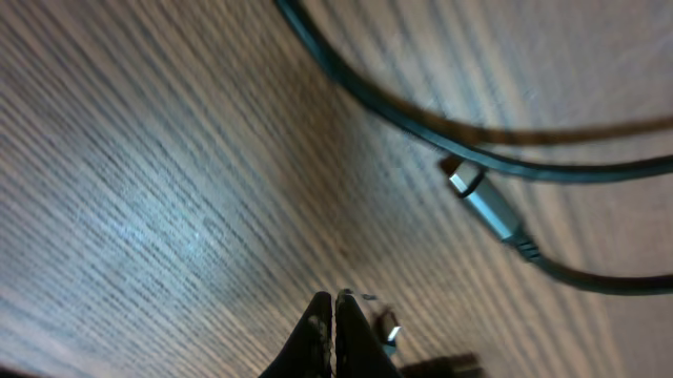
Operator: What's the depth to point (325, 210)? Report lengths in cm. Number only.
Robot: 10.4
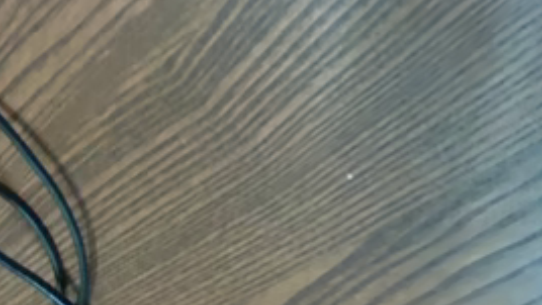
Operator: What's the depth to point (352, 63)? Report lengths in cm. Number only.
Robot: 20.5
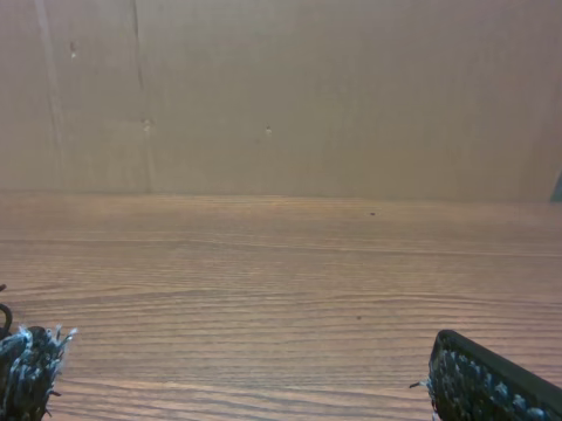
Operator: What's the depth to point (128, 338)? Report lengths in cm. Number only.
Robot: 33.7
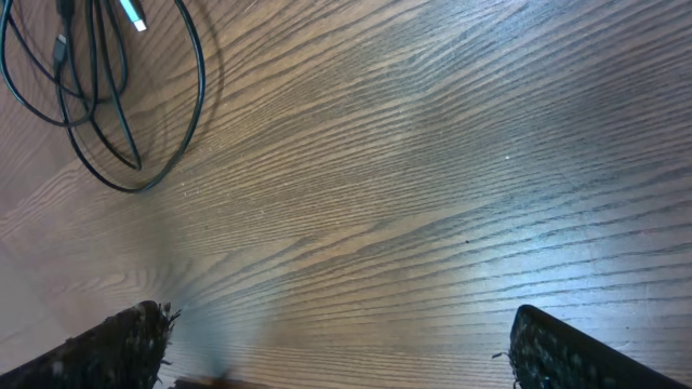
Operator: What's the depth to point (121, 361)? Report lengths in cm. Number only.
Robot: 7.5
